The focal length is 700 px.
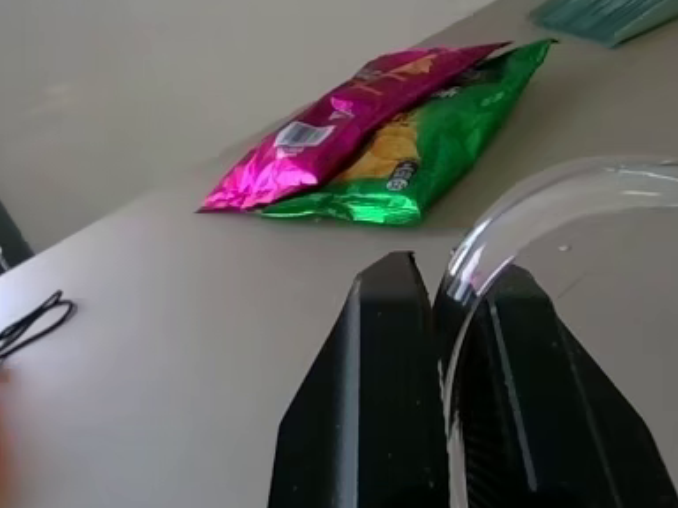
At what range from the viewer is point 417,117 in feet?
1.425

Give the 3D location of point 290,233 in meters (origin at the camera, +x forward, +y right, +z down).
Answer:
(0.444, -0.030, -0.013)

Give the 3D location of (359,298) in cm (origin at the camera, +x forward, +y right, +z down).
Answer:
(7.7, 0.2, 0.5)

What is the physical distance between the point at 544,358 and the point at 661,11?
0.519 meters

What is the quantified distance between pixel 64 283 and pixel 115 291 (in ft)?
0.230

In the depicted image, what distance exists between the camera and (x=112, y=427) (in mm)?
337

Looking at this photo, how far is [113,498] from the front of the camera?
294 mm

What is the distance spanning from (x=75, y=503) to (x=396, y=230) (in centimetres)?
20.9

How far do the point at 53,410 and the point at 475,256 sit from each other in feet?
1.114

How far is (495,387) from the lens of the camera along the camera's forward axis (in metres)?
0.069

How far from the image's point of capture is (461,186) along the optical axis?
411 millimetres

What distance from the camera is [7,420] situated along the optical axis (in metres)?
0.379

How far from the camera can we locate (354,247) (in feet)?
1.298

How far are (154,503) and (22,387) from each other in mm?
165

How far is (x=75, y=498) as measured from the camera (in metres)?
0.304

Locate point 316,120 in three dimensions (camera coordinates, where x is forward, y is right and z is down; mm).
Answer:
(467, -15, -90)

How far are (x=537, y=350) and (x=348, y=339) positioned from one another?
2.0cm

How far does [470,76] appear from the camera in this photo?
1.599 ft
